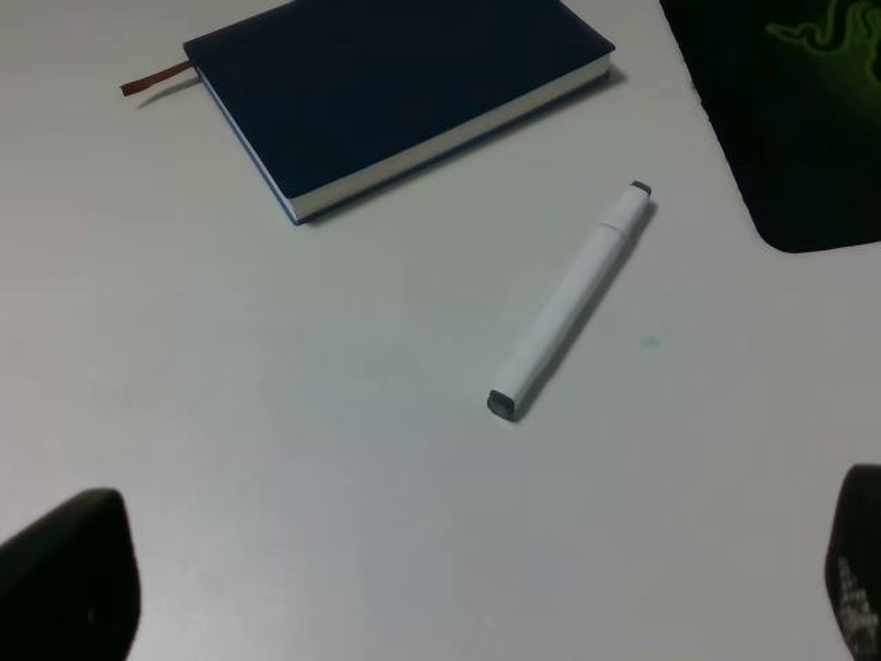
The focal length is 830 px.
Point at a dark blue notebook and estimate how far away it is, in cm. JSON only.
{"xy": [393, 90], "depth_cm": 48.7}
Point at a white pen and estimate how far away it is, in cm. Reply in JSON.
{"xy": [571, 299], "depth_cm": 41.8}
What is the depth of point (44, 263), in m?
0.453
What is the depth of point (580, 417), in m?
0.389
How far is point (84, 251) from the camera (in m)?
0.456
